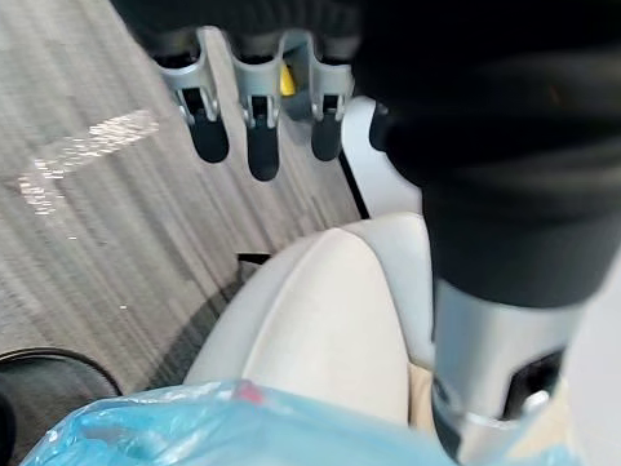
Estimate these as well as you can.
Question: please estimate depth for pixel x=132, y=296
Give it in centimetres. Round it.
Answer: 79

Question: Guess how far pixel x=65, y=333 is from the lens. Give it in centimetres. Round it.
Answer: 66

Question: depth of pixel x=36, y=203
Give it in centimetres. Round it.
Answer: 66

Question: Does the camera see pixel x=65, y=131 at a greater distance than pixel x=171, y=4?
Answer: yes

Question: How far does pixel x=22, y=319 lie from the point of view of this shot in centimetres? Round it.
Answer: 61

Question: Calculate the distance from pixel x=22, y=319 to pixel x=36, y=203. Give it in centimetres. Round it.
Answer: 20

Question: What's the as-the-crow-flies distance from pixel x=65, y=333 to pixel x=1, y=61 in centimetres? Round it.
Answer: 48

